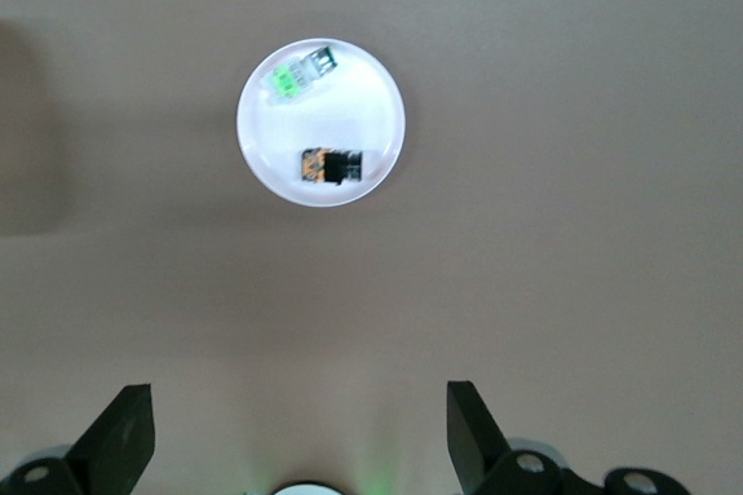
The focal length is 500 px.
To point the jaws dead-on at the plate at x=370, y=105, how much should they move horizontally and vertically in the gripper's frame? In the tool frame, pointing the fingers straight at the plate at x=370, y=105 calls for a shift of 56 mm to the right and 129 mm up.
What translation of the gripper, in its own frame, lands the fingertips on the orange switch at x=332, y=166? The gripper should go 15 mm to the right, 63 mm up and 394 mm forward.
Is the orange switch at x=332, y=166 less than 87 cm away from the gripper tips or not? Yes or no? yes
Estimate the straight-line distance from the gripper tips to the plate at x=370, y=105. It measures 424 mm.
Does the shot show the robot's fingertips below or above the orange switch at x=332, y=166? The robot's fingertips appear below the orange switch at x=332, y=166 in the shot.
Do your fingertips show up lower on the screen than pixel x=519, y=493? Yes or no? No.
